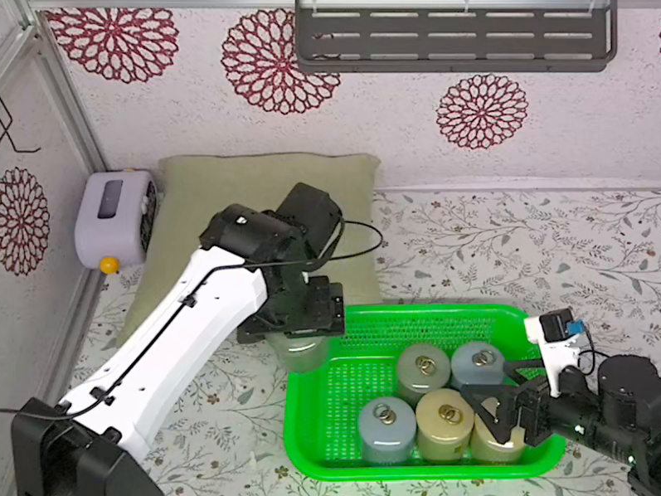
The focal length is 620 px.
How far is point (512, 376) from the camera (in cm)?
80.1
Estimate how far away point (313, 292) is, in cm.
72.3
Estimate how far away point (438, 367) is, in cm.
89.0
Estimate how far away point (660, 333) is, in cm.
103.8
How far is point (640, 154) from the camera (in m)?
1.232
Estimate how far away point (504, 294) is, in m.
1.090
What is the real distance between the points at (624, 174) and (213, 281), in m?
1.005
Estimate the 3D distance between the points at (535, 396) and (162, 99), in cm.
83.6
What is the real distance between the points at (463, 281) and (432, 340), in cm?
13.2
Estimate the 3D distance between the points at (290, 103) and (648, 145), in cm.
70.0
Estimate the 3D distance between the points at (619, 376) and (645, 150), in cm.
76.0
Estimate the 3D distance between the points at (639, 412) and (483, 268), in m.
0.559
